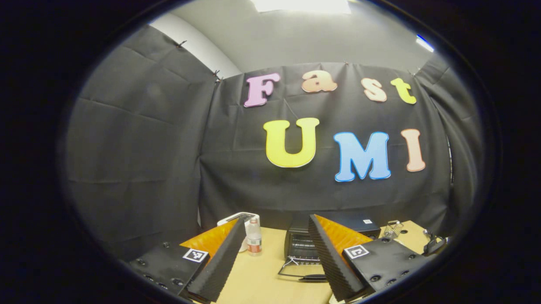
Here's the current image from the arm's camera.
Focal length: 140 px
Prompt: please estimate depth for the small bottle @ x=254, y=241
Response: 473 millimetres

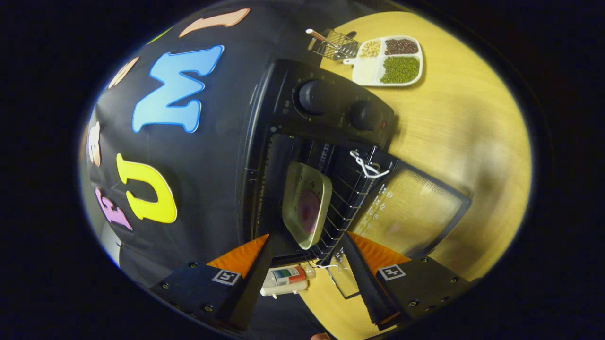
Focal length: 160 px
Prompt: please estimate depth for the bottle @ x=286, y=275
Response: 298 millimetres

